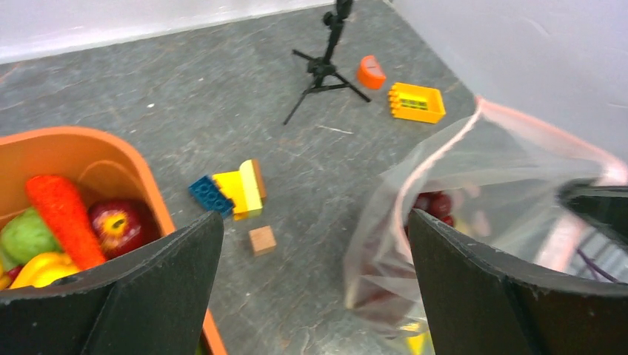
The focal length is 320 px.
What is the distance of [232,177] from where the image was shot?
1.503 feet

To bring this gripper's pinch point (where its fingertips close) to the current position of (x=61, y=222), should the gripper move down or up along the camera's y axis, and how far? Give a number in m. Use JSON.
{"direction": "down", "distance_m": 0.023}

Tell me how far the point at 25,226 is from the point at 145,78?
31.3cm

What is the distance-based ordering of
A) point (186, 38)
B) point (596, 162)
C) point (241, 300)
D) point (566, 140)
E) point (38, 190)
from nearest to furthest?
point (596, 162), point (566, 140), point (38, 190), point (241, 300), point (186, 38)

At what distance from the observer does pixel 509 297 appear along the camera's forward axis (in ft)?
0.231

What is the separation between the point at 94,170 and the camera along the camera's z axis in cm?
33.5

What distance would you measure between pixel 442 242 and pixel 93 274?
0.335 feet

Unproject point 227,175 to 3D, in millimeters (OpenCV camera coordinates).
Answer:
(-131, -4, 458)

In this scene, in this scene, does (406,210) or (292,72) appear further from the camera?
(292,72)

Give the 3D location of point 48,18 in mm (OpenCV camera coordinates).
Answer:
(-422, -250, 495)

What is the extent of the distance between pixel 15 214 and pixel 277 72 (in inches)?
17.40

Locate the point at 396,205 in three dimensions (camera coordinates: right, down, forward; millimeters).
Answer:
(54, 19, 224)

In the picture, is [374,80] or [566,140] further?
[374,80]

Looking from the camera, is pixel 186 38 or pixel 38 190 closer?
pixel 38 190

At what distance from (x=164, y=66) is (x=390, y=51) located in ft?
1.569

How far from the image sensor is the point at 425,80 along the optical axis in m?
0.714

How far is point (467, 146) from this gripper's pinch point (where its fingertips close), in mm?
161

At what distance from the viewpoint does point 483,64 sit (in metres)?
0.723

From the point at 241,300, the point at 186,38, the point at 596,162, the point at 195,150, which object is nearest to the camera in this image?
the point at 596,162

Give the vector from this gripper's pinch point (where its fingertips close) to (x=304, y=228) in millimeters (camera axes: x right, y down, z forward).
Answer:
(-20, 56, 332)

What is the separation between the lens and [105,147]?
0.305 meters

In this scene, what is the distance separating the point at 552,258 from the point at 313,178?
37.0cm

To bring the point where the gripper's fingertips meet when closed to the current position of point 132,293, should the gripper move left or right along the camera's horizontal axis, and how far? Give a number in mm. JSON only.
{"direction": "left", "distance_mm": 43}

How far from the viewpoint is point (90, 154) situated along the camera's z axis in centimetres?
31.7

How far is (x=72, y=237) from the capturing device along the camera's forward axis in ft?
0.963

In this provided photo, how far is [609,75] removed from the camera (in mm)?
551

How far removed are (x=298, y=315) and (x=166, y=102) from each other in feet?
1.292
